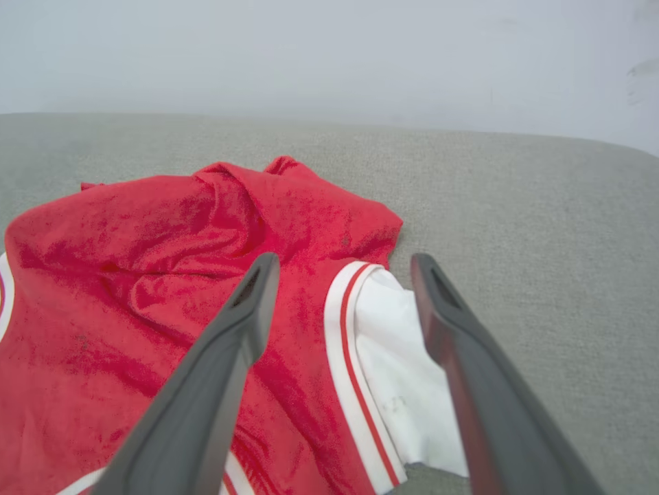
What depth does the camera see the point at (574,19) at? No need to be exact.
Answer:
About 17 inches
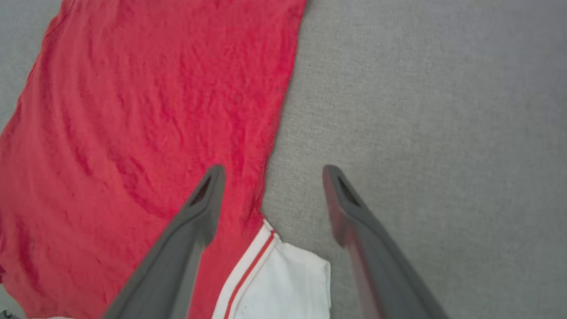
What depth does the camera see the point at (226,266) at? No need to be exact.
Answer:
About 8 inches
